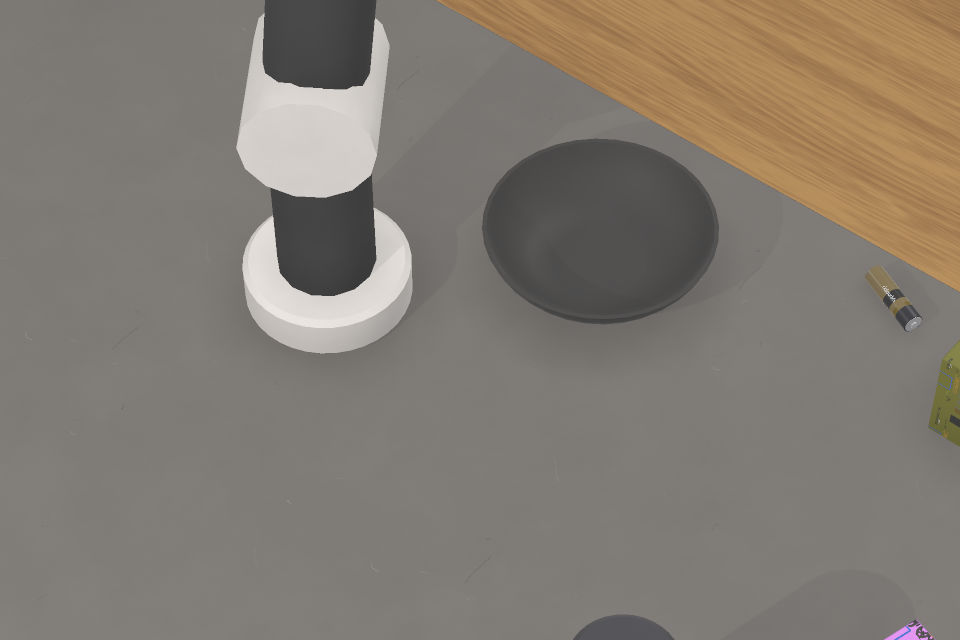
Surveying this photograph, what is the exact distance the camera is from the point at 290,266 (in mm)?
1800

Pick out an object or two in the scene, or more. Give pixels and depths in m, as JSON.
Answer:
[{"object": "battery", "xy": [893, 298], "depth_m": 1.836}]

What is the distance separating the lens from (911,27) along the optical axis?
3.021 meters

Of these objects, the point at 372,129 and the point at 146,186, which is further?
the point at 146,186

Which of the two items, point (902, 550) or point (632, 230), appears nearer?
point (902, 550)

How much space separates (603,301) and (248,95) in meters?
0.307

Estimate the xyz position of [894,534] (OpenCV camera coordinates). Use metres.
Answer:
(0.262, 0.136, 1.734)

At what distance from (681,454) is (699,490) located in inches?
1.19

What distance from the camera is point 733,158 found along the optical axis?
2902 millimetres

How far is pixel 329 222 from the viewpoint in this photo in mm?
1754

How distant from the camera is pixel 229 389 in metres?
1.809

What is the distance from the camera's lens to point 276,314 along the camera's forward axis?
1807mm

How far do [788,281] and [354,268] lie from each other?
29.9cm

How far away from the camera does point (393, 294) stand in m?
1.815

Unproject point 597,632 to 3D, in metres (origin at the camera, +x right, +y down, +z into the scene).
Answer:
(0.066, 0.176, 1.547)

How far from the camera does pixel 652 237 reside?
1.882 metres

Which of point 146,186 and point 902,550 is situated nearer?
point 902,550

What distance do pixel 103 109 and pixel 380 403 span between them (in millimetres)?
334
